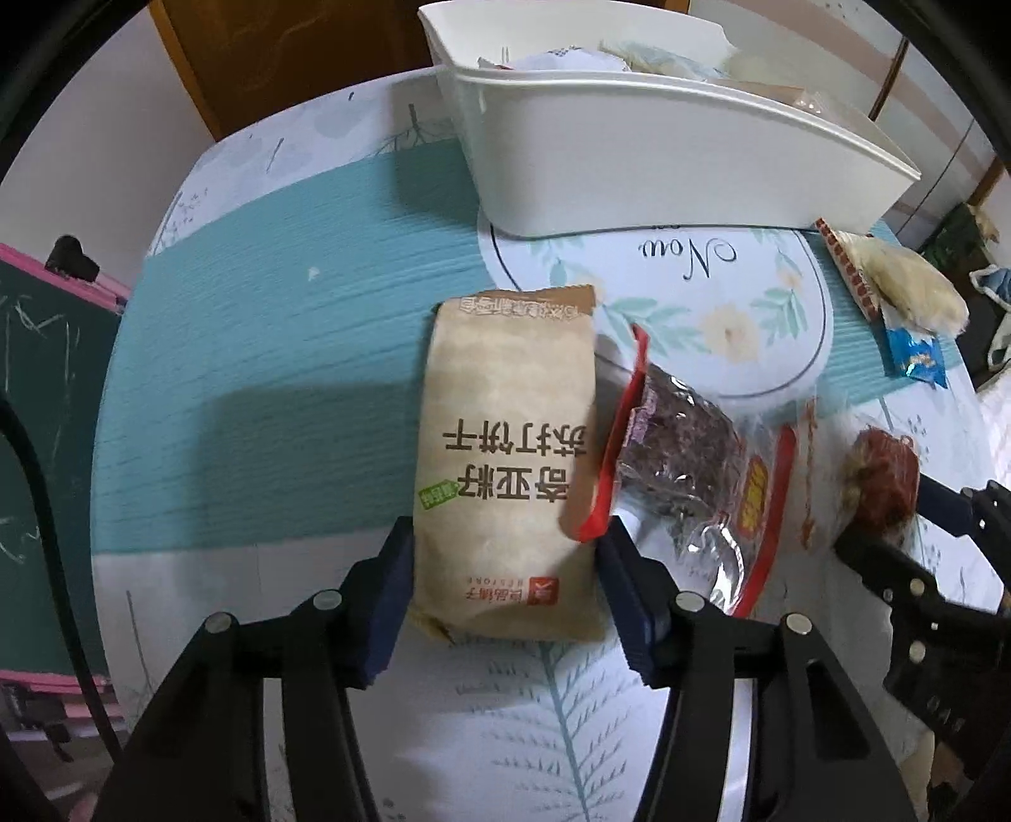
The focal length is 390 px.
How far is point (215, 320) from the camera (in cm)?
16.5
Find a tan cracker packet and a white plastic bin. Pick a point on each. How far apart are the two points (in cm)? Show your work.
Tan cracker packet: at (506, 456), depth ≈ 11.8 cm
White plastic bin: at (632, 159), depth ≈ 11.8 cm
Offset across the image ≈ 12.3 cm
Depth offset = 11.8 − 11.8 = 0.0 cm
Straight-line distance = √(offset across the image² + depth offset²) = √(12.3² + 0.0²) = 12.3 cm
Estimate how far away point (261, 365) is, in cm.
15.4
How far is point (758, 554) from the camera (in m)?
0.110
